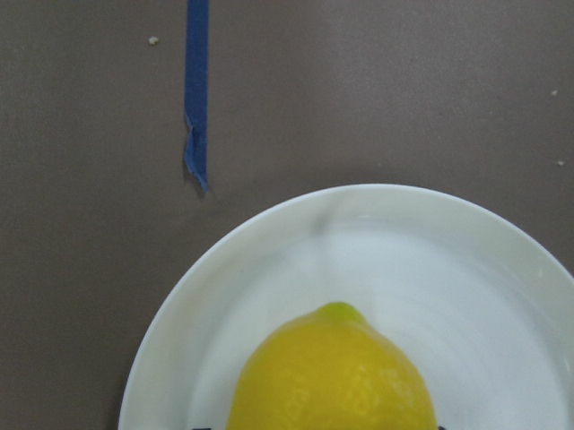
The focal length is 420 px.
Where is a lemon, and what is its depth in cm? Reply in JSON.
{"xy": [326, 372], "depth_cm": 11.0}
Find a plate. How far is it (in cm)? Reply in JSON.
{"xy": [463, 290], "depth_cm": 16.7}
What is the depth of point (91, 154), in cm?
17.3
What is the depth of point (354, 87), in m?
0.182
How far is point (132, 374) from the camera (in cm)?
14.2
